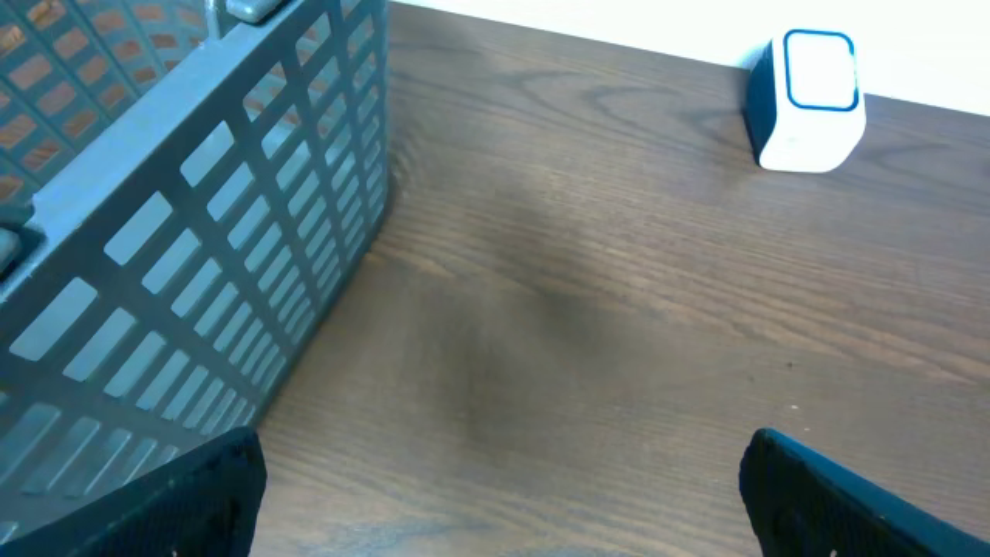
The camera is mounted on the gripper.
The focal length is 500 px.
The basket at (197, 232): lateral and vertical shift needed to align the TCP, in centimetres? Roughly is fine.
12 left and 0 up
By how much should the gripper move forward to bring its tips level with the basket at (197, 232), in centimetres? Roughly is fine. Digits only.
11
